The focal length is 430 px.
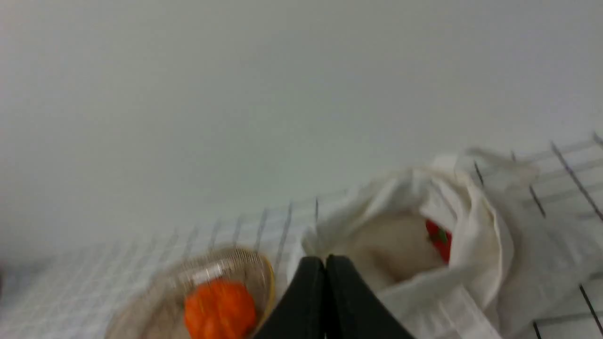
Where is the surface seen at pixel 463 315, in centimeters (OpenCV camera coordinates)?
(13.9, 12.2, 36.8)

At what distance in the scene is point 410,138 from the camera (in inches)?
22.42

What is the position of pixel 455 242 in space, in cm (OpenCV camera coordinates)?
(14.9, 6.6, 41.3)

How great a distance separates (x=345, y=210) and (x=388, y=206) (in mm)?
50

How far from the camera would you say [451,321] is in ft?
1.204

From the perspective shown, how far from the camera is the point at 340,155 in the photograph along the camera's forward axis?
597 millimetres

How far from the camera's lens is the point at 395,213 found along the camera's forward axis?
1.609 ft

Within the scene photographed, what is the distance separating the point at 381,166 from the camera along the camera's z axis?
60.5 cm

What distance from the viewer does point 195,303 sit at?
47.6 cm

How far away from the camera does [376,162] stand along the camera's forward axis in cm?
60.0

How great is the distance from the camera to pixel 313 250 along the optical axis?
0.472 meters

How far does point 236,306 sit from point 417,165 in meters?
0.309

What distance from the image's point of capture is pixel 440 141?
0.568 meters

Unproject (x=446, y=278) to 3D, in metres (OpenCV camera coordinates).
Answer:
(0.127, 0.092, 0.375)
